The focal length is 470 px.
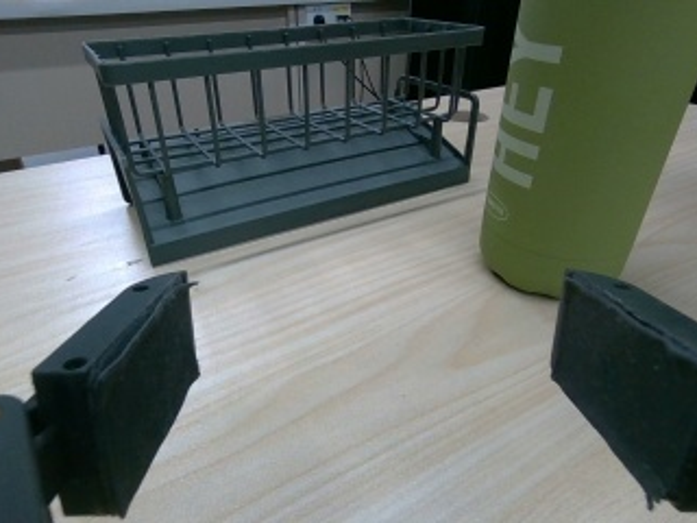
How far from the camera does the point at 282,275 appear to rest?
0.25 meters

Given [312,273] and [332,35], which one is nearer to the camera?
[312,273]

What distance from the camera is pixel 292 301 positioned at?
0.750 feet

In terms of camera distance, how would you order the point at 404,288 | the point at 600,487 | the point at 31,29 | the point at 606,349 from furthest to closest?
1. the point at 31,29
2. the point at 404,288
3. the point at 600,487
4. the point at 606,349

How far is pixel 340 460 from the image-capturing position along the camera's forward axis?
0.15 meters

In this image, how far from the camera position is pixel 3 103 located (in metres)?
1.26

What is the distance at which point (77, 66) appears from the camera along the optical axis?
1307 mm

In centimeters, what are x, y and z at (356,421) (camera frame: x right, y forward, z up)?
(0.3, 16.8, -5.7)

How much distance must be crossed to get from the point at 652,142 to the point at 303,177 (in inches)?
7.61

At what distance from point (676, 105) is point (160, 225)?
0.25 m

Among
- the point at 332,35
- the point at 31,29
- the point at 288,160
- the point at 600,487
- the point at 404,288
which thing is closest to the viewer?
the point at 600,487

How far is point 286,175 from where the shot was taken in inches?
12.15

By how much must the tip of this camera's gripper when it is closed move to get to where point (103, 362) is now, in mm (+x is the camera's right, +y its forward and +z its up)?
(-41, -48, -7)

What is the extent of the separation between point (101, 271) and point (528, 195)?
220 mm

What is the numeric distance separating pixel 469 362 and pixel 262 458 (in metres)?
0.09

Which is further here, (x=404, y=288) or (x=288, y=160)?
(x=288, y=160)

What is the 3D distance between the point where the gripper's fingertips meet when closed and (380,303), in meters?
0.12

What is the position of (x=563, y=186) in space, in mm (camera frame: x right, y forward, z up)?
(88, 196, 31)

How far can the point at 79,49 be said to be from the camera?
4.236 feet

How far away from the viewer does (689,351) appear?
0.07 meters

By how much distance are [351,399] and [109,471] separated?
118mm

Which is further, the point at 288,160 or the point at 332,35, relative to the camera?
the point at 332,35

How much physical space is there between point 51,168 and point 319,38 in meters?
0.25

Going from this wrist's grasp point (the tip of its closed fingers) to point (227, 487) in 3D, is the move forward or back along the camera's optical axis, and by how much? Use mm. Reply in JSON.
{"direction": "forward", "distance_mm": 32}

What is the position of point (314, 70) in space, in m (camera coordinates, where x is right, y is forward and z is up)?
(-0.123, 1.699, 0.687)

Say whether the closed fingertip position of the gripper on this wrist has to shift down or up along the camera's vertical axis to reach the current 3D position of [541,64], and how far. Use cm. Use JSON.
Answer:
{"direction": "up", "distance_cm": 8.3}

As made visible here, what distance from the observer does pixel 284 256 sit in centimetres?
26.6
